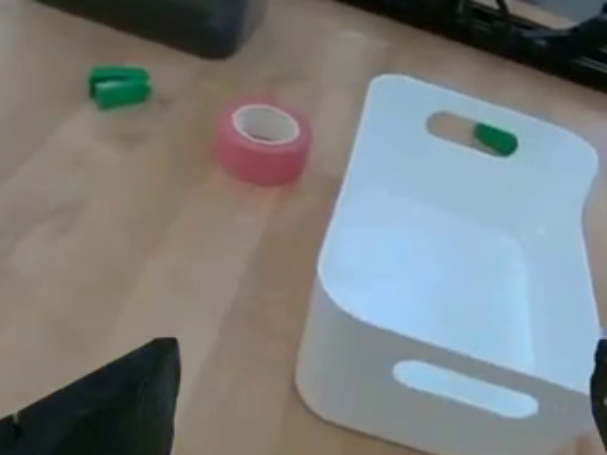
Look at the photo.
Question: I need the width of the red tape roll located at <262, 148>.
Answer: Approx. 5.7 cm.

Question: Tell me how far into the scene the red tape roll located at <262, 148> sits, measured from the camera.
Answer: Approx. 37.5 cm.

